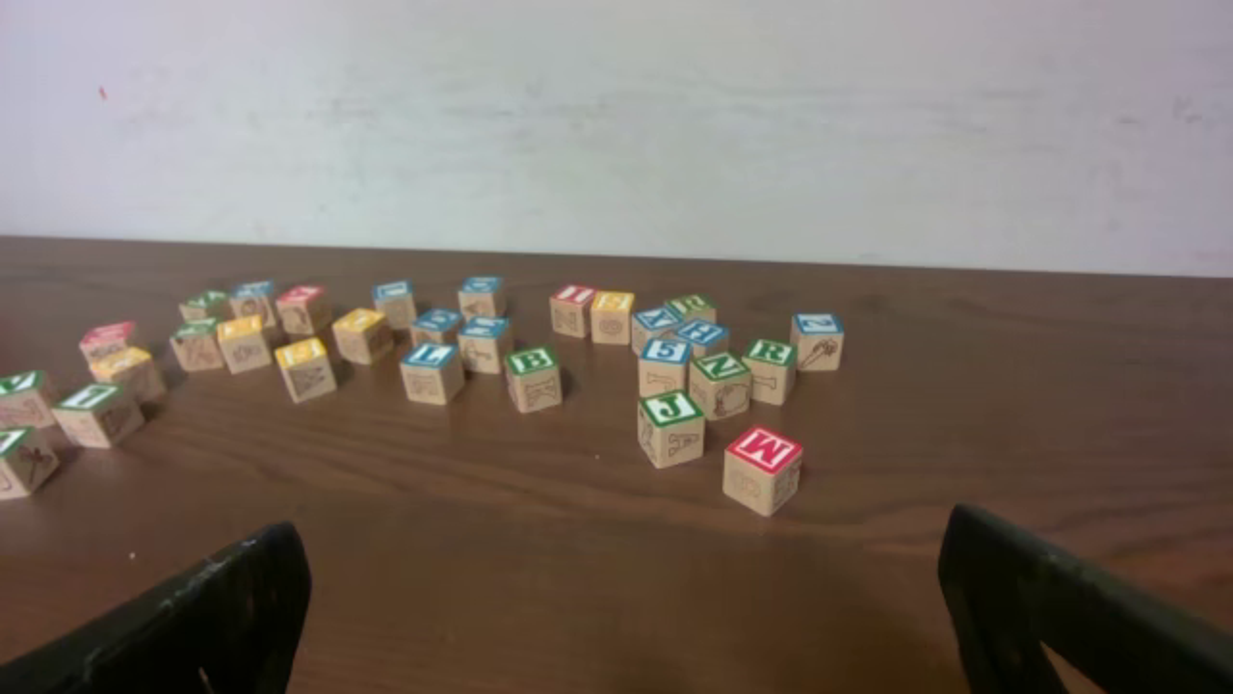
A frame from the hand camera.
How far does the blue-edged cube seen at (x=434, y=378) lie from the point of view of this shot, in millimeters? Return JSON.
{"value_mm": 412}

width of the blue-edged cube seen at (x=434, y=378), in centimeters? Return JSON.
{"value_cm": 3.9}

